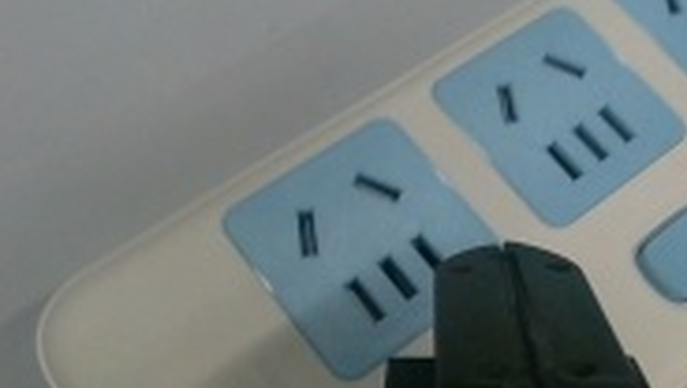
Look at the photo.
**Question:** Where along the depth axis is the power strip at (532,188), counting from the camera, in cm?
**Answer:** About 13.2 cm.

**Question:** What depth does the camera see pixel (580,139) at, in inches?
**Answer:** About 5.4 in.

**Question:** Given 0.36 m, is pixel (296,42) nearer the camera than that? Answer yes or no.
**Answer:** Yes.

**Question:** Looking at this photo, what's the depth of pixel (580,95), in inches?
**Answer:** About 5.5 in.

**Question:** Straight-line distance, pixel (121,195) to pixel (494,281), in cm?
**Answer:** About 9.3 cm.

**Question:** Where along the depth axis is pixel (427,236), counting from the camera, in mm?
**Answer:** About 128 mm.

